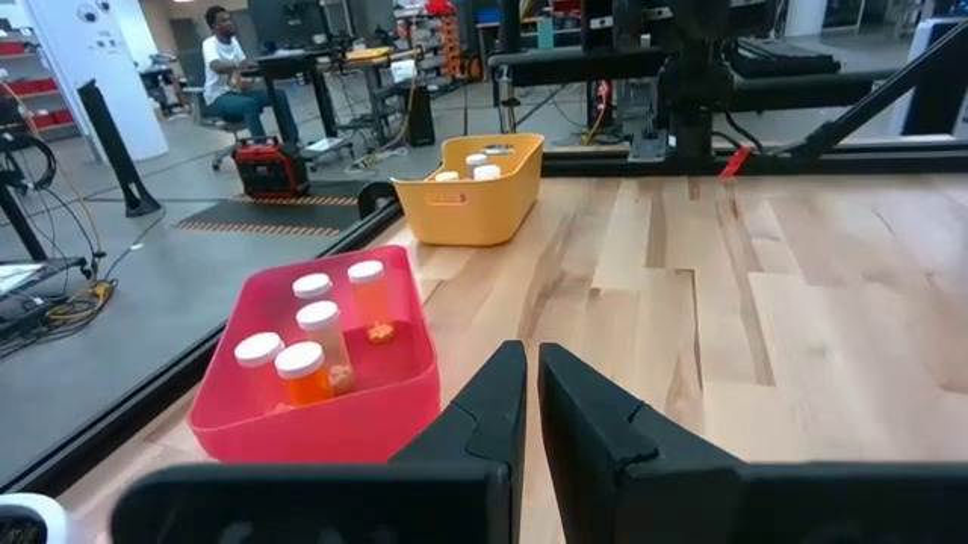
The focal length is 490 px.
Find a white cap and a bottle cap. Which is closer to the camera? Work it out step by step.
White cap: pixel (257, 349), depth ≈ 29.6 cm
Bottle cap: pixel (313, 284), depth ≈ 37.2 cm
Depths: 29.6 < 37.2
Closer: white cap
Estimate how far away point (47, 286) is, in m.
2.407
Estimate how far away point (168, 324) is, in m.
1.955
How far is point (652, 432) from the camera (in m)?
0.066
